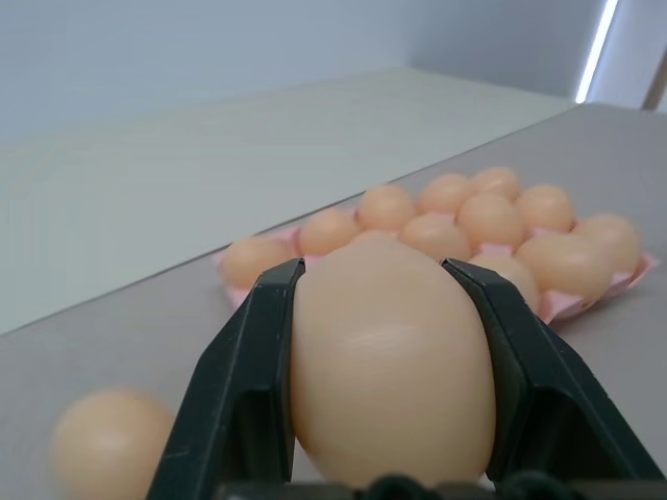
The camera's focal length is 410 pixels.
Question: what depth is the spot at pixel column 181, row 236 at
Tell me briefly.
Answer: 30.8 cm, roughly.

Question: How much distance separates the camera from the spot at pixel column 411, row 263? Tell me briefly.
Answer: That's 8.2 cm.

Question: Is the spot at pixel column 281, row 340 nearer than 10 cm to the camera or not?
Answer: Yep

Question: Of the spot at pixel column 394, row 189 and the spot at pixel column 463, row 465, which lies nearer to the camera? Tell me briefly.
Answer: the spot at pixel column 463, row 465

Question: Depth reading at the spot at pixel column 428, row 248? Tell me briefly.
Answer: I'd estimate 21.9 cm.

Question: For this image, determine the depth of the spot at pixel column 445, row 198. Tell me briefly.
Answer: About 27.4 cm from the camera.

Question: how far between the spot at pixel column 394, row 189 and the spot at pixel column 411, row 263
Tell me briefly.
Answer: Just about 19.5 cm.

